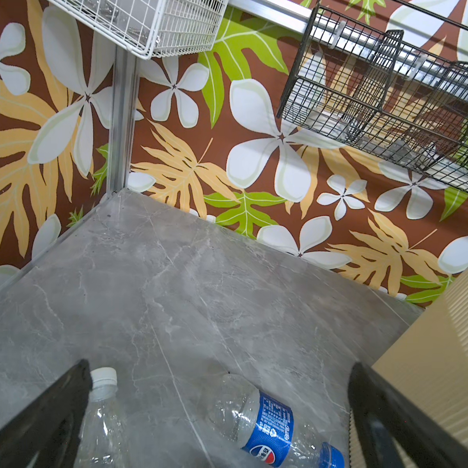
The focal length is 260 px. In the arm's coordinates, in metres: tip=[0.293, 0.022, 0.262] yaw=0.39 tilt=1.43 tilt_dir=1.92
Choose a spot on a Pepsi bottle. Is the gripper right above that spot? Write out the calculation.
Pepsi bottle: at (267, 433)
Where the gripper would land: below the image
Offset right in the image ≈ 0.121 m
Offset up in the image ≈ 0.063 m
Image right, in the arm's axes = (cos(yaw), sin(yaw)) = (cos(0.39), sin(0.39)) = (0.925, 0.380)
Image up, in the arm's axes = (-sin(yaw), cos(yaw)) = (-0.380, 0.925)
Move = offset right · image right + offset up · image up = 0.121 · (0.925, 0.380) + 0.063 · (-0.380, 0.925) = (0.088, 0.104) m
Goal = tip + move = (0.293, 0.022) + (0.088, 0.104) = (0.381, 0.126) m
Distance to move = √(0.088² + 0.104²) = 0.136 m
Lined up (within 0.02 m)? 0.136 ≥ 0.02, so no
